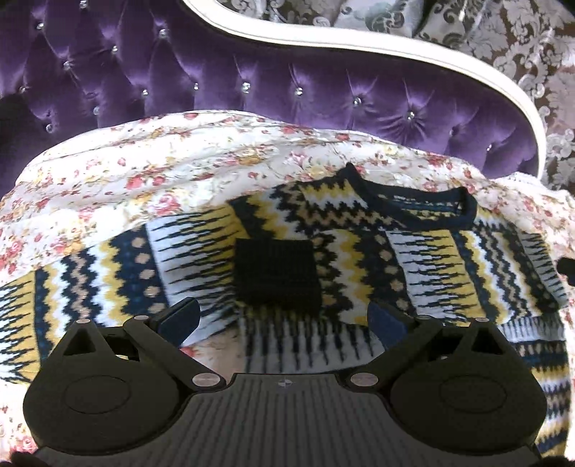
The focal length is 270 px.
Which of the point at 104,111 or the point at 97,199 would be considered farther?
the point at 104,111

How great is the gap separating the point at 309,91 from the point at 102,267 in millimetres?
384

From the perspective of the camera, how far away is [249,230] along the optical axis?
0.24 m

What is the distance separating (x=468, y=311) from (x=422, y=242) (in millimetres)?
83

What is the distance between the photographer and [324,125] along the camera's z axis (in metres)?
0.41

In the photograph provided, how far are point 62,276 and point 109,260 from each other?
5.6 centimetres

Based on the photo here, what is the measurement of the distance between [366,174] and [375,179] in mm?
13

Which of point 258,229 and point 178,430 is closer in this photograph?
point 178,430

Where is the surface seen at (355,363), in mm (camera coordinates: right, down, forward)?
(48, 83, 160)

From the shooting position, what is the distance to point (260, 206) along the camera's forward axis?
258mm

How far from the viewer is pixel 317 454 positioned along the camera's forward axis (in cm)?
3.8

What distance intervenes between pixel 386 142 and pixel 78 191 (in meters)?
0.46

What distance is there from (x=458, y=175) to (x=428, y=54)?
21.1 cm

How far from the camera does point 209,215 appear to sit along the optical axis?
243 mm

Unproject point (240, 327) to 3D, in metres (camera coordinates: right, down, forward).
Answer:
(-0.029, 0.059, 0.171)

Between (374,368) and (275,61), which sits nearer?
(374,368)

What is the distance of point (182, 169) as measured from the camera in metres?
0.28

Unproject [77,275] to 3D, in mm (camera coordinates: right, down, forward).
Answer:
(-187, 33, 187)

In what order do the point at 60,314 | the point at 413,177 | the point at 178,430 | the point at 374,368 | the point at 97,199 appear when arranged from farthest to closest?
the point at 413,177, the point at 97,199, the point at 60,314, the point at 374,368, the point at 178,430

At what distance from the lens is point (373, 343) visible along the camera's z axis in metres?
0.17

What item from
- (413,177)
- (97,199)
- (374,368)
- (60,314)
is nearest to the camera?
(374,368)

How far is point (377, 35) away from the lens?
32.0 centimetres

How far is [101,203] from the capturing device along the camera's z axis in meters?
0.23
